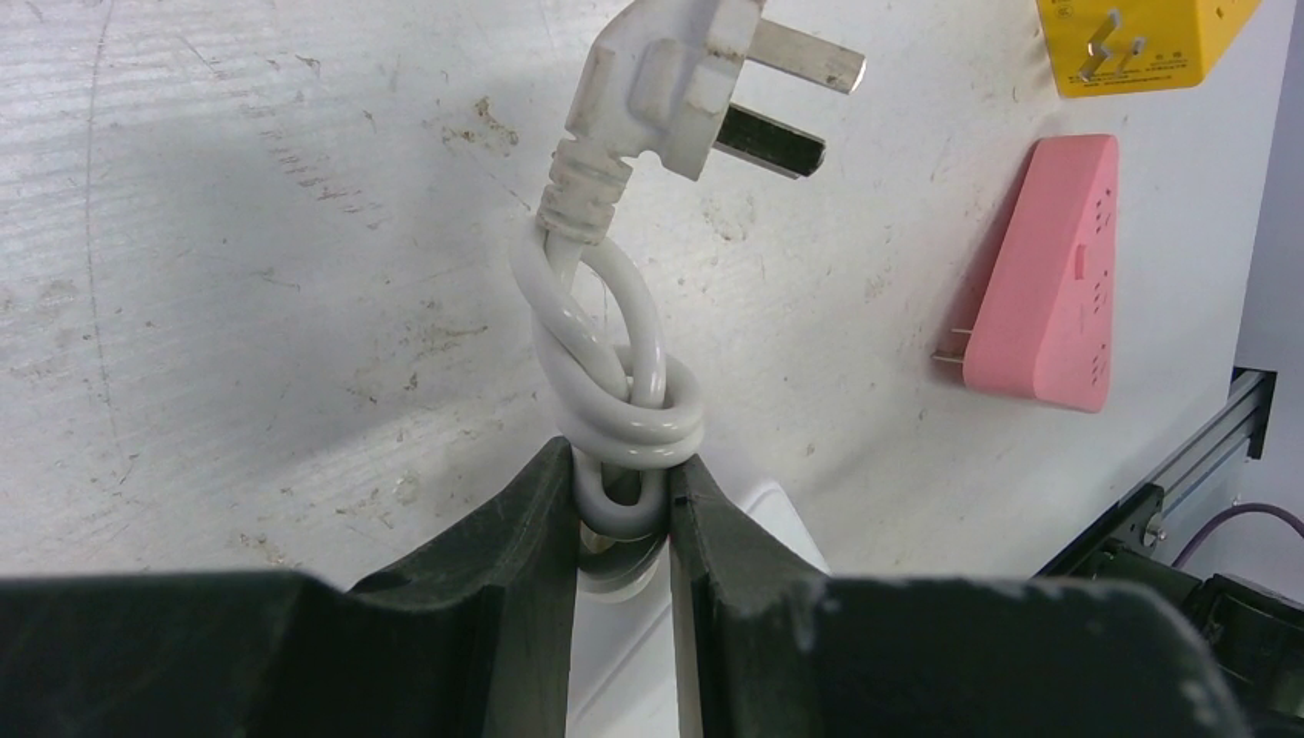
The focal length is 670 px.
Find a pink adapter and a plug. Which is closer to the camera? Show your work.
Pink adapter: pixel (1034, 357), depth ≈ 28.3 cm
Plug: pixel (677, 45), depth ≈ 9.8 cm
Compare the depths: 9.8 < 28.3
Closer to the camera: plug
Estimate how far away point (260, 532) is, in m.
0.18
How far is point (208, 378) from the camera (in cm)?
16.3
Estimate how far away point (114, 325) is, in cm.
15.0
